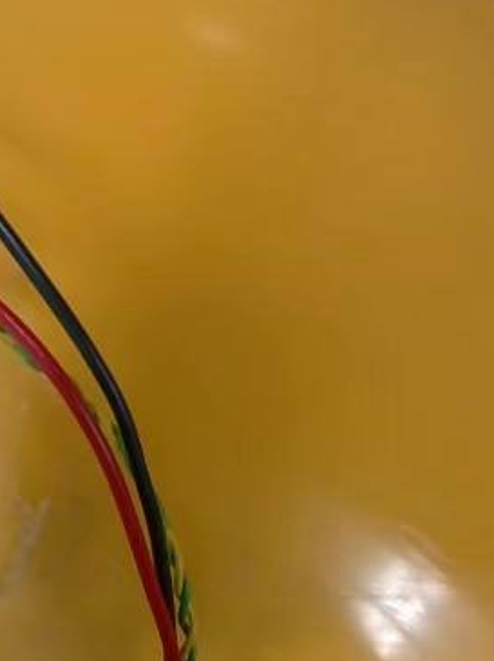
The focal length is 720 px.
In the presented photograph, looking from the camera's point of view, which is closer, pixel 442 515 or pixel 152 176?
pixel 152 176

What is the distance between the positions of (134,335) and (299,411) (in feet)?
0.087

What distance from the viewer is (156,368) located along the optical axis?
0.100m

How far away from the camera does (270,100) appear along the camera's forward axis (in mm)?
91

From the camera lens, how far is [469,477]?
0.368 feet

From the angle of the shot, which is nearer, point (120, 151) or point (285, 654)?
point (120, 151)

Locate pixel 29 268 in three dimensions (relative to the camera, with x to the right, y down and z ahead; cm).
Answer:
(-2.9, -0.8, 9.3)

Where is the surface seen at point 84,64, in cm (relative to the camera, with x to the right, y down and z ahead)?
(-2.0, -3.3, 8.7)

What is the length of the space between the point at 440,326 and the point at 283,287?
24 millimetres

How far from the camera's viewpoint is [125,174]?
0.092 metres

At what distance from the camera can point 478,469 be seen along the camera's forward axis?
112 millimetres

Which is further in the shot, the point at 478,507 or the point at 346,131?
the point at 478,507

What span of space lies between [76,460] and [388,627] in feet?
0.195

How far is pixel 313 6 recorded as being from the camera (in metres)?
0.089

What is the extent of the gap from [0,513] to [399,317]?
0.065 m

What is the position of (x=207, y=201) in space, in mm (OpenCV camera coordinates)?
(-5, -17, 94)

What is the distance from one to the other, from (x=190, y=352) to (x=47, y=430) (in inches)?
0.93

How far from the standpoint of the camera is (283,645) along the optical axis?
11.8 centimetres

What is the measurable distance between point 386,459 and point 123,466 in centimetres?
3.9

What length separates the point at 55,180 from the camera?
91 millimetres

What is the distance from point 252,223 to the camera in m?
0.096
